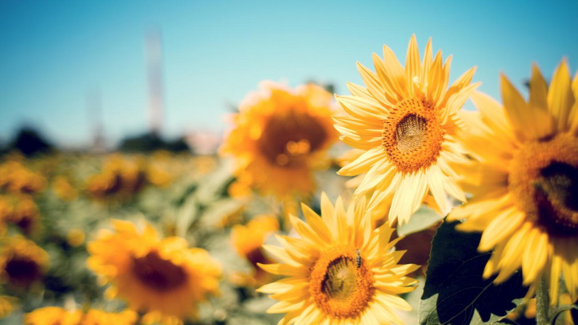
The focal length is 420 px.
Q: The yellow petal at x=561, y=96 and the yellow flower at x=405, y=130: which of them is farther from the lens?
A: the yellow flower
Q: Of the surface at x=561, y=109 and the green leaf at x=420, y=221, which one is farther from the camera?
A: the green leaf at x=420, y=221
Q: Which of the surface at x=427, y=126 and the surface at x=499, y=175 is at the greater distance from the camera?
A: the surface at x=427, y=126
